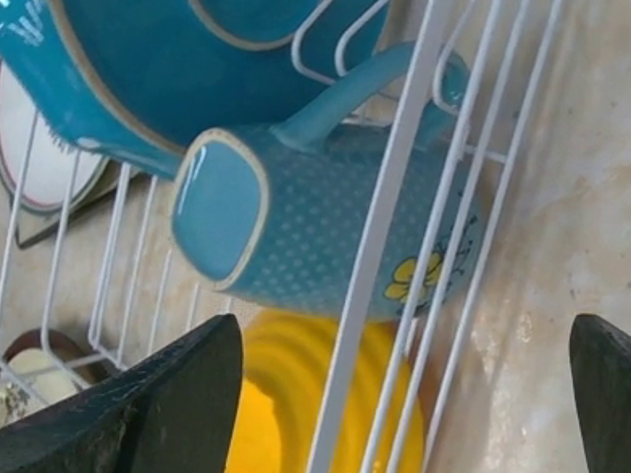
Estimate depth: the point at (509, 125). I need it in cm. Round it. 31 centimeters
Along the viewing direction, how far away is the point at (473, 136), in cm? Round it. 32 centimeters
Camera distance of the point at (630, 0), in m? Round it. 0.27 meters
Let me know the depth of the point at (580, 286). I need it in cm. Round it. 28 centimeters
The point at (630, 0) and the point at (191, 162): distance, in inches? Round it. 7 inches
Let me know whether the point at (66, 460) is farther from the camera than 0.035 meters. Yes
